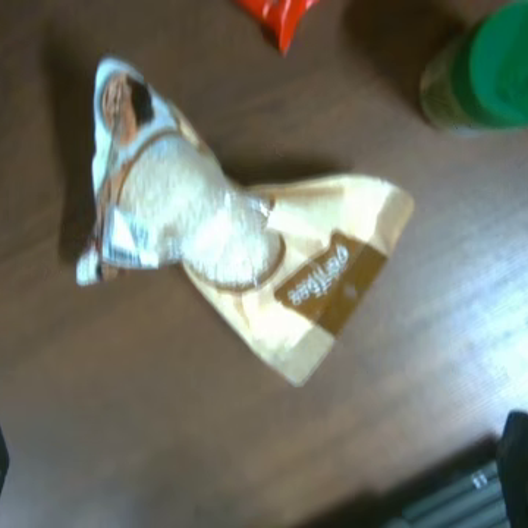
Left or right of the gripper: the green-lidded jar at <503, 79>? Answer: right
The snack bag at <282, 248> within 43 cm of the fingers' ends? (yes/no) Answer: yes
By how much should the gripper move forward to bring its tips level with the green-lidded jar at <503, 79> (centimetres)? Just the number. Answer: 20.3
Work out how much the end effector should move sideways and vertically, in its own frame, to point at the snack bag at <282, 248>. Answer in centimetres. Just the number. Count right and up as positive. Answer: 1.5, -4.9
